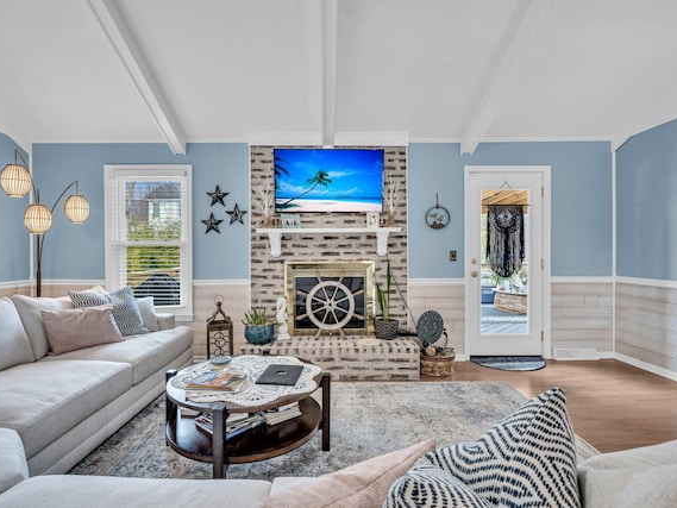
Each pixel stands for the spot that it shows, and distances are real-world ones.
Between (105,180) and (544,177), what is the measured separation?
4937mm

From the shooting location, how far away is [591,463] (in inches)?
35.0

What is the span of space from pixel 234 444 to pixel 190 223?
2949mm

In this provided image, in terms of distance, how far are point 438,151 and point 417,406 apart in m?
2.79

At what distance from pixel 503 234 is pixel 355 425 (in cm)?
288

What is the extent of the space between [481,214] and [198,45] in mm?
3331

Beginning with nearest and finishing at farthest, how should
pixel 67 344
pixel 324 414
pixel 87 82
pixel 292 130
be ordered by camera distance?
1. pixel 324 414
2. pixel 67 344
3. pixel 87 82
4. pixel 292 130

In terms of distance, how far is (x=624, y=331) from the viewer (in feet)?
14.7

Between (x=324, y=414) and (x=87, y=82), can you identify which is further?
(x=87, y=82)

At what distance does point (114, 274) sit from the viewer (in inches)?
175

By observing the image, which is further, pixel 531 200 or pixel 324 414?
pixel 531 200

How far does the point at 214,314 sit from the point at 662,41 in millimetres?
4670

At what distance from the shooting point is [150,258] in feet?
14.7

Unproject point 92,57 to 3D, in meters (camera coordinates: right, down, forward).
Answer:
(-2.08, -1.66, 3.34)

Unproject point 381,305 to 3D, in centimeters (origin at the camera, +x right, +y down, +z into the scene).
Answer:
(46, 56, 440)

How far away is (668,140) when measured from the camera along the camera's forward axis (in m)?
3.96

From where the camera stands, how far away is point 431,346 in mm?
4080

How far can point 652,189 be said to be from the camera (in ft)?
13.5

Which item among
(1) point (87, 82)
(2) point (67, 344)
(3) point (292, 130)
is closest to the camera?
(2) point (67, 344)

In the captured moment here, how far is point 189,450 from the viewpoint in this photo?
1.99 metres

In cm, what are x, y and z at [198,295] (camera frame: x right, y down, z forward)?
(-158, 47, 448)

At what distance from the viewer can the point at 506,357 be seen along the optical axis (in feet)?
15.0

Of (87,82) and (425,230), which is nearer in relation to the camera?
(87,82)
